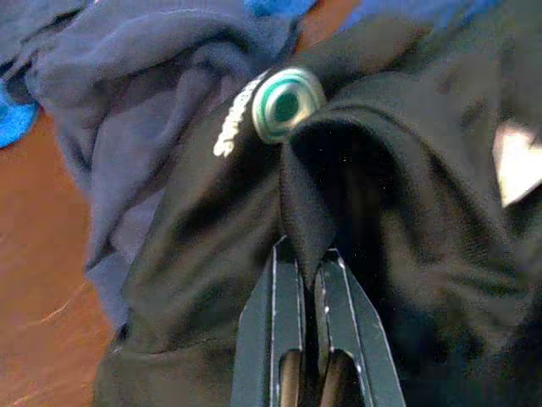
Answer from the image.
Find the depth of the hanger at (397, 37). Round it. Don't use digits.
no hanger visible
The point at (483, 203) and the point at (63, 285): which is further from the camera?
the point at (63, 285)
Estimate the camera's range to the point at (486, 263). Round it. Don't use digits.
nine centimetres
Can you see the black garment? Reply YES or NO.
YES
